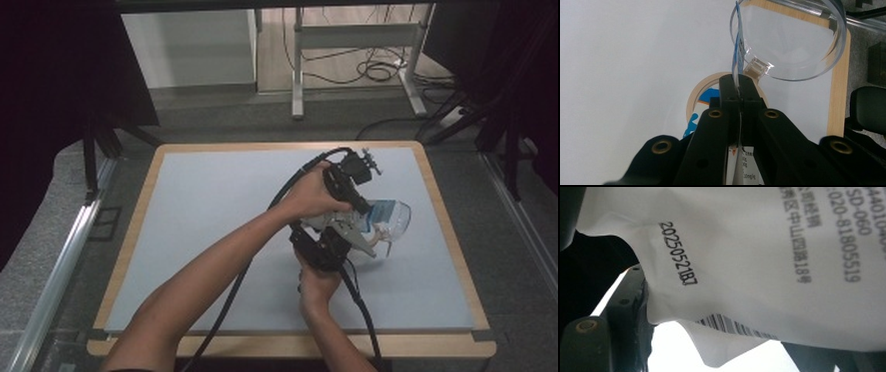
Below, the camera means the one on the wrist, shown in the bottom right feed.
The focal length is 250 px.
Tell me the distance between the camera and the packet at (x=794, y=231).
about 56 millimetres

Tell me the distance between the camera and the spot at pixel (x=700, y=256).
about 69 millimetres

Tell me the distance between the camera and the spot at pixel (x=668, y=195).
about 64 millimetres

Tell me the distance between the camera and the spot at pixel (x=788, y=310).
about 64 millimetres

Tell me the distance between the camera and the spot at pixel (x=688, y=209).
about 64 millimetres

